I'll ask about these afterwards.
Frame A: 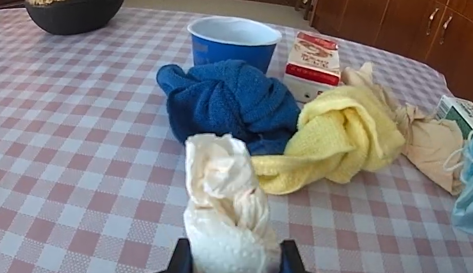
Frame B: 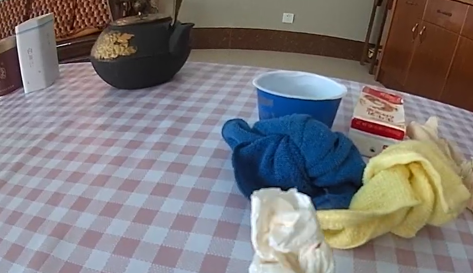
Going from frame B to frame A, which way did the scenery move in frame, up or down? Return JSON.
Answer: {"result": "up"}
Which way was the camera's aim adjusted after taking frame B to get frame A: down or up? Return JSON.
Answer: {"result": "down"}
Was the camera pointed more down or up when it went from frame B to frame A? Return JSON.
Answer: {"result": "down"}
